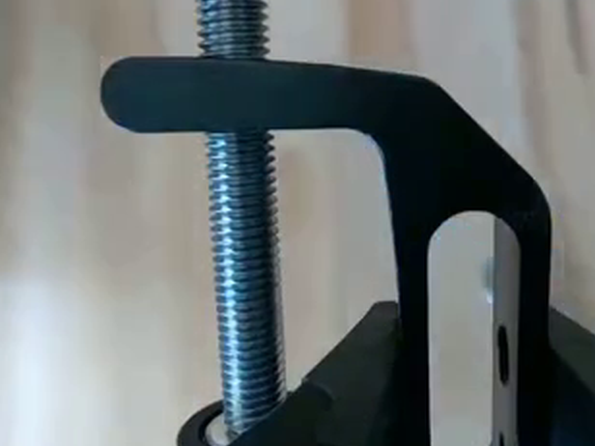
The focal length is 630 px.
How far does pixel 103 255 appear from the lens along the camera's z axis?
0.328m

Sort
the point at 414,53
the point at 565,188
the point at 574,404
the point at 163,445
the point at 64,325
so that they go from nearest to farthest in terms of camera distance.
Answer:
1. the point at 574,404
2. the point at 565,188
3. the point at 414,53
4. the point at 163,445
5. the point at 64,325

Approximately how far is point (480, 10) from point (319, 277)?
0.438ft

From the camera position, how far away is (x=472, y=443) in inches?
9.13

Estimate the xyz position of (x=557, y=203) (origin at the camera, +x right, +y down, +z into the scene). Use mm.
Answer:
(101, -8, 231)

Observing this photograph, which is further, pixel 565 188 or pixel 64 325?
pixel 64 325

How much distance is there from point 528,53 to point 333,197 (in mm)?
103

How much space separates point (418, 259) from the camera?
0.081 metres

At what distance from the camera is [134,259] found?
319 mm

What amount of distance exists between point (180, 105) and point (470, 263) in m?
0.187

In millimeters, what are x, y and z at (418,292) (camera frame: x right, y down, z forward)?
(16, 9, 83)

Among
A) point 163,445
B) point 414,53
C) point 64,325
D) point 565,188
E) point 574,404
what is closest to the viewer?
point 574,404

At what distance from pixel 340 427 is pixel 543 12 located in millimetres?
232

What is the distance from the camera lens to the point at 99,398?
1.033 ft

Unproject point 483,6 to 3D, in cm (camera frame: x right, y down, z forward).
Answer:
(7.9, -9.3, 25.7)

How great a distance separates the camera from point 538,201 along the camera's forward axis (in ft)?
0.260

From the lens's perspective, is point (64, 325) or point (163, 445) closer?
point (163, 445)

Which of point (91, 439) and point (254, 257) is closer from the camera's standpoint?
point (254, 257)

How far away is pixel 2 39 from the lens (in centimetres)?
38.6

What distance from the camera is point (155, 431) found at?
0.977 ft

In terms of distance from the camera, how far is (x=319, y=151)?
0.282 metres
